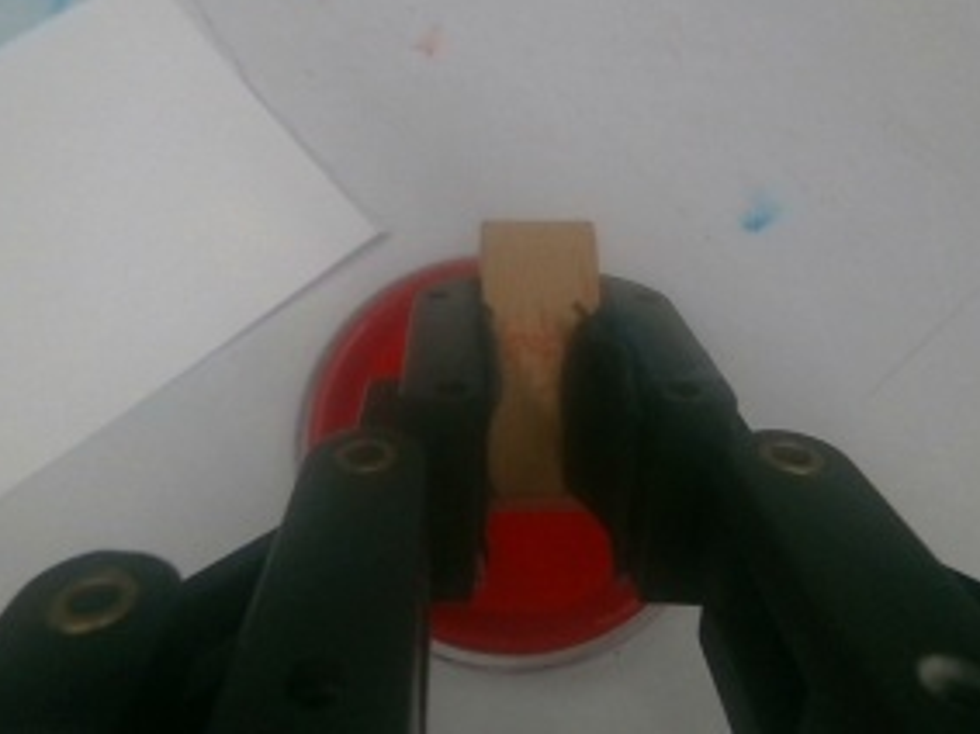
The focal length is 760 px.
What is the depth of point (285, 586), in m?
0.057
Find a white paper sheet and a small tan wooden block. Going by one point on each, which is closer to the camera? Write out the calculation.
White paper sheet: at (1, 268), depth ≈ 16.5 cm
Small tan wooden block: at (538, 292), depth ≈ 10.5 cm
Comparison: 10.5 < 16.5
Closer to the camera: small tan wooden block
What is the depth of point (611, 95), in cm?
19.5
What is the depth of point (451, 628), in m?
0.128
